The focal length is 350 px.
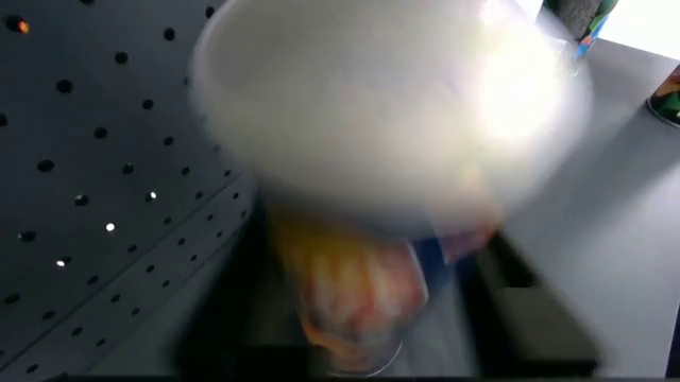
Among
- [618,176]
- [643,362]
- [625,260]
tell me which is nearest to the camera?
[643,362]

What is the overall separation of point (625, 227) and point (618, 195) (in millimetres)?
35

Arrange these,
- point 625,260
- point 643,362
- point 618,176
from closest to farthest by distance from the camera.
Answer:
point 643,362, point 625,260, point 618,176

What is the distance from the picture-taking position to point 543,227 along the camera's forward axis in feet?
0.918

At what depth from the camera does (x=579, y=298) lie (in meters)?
0.241

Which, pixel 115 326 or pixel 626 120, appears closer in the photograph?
pixel 115 326

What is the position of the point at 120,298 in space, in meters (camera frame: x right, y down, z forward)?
(-0.148, 0.069, 0.236)

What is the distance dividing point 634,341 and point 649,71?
363 millimetres

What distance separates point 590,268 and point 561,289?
31mm

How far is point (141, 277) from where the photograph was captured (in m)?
0.242

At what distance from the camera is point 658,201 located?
0.959ft

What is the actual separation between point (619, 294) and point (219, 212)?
0.294 metres

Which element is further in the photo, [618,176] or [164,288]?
[618,176]

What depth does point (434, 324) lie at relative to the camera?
0.771 ft

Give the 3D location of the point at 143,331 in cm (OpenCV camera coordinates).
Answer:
(-14.1, 9.8, 25.1)

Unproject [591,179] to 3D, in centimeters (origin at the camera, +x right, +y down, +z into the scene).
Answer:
(22.7, -1.5, 31.1)

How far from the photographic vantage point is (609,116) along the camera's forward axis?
367 millimetres

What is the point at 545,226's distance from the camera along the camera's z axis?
281mm

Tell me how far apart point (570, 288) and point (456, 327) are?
3.53 inches

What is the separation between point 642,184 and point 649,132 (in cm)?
8.2

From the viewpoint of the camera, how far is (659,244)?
0.265 metres

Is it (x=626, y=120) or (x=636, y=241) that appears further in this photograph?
(x=626, y=120)

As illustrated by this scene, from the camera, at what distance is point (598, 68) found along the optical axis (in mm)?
425
